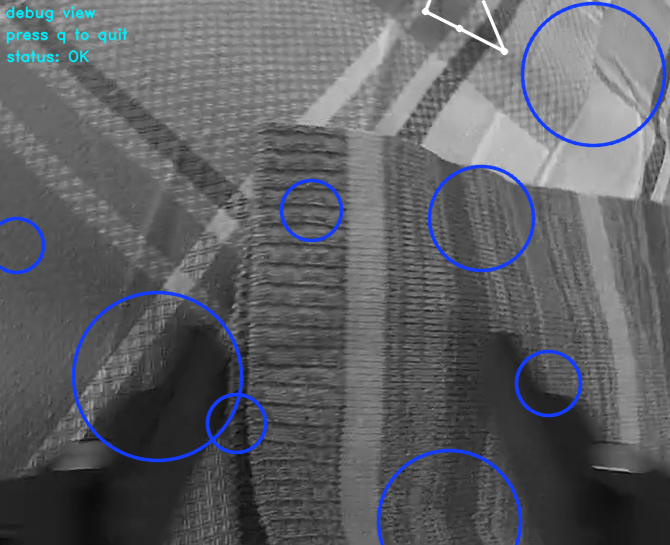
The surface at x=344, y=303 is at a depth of 113 mm.
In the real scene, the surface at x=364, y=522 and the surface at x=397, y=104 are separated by 97 mm, point to point.
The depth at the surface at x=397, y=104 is 140 mm.
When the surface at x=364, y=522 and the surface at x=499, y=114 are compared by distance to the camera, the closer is the surface at x=364, y=522.
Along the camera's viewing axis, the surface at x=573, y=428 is 88 mm out.
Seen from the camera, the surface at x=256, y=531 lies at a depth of 99 mm.
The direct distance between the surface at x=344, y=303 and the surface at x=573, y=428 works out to 49 mm.
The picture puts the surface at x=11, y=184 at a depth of 97 mm.
